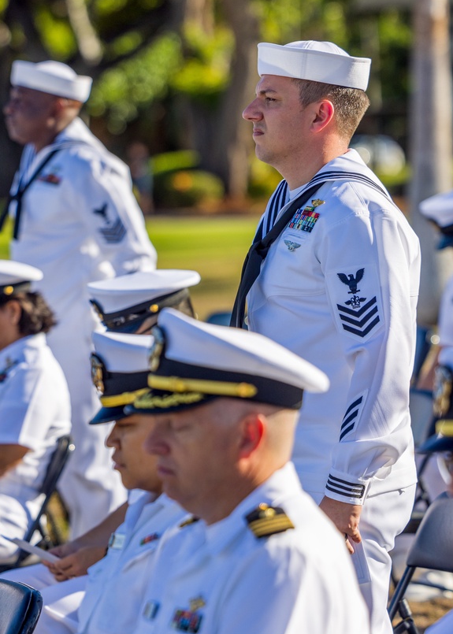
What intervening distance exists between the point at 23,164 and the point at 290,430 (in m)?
8.50

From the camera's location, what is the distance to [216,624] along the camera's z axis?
5183 mm

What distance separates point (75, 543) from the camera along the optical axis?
956 centimetres

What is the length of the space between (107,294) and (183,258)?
1233 inches

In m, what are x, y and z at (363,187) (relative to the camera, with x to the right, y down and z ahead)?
(0.36, -0.34, 7.41)

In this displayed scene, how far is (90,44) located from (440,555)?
5225 cm

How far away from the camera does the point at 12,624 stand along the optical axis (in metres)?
7.19

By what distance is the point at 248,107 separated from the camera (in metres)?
7.62

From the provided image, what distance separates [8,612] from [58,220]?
6.38m

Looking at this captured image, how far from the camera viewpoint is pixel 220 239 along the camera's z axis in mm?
45401

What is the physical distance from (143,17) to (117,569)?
58490 mm

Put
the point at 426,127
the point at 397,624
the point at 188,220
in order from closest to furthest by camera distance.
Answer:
the point at 397,624, the point at 426,127, the point at 188,220

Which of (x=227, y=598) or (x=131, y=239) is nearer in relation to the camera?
(x=227, y=598)

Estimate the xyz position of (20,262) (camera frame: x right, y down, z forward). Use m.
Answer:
(-1.01, -0.27, 13.75)

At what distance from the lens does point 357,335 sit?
715cm

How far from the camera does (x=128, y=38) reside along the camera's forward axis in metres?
64.0

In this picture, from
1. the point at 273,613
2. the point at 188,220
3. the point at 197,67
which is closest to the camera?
the point at 273,613

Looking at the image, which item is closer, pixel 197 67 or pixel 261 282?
pixel 261 282

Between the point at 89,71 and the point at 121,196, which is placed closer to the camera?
the point at 121,196

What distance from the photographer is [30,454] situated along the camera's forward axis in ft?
36.4

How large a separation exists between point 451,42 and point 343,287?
5426 centimetres

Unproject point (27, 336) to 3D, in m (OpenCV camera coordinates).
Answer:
(-0.80, 0.08, 11.28)

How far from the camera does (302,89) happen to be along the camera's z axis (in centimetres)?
745
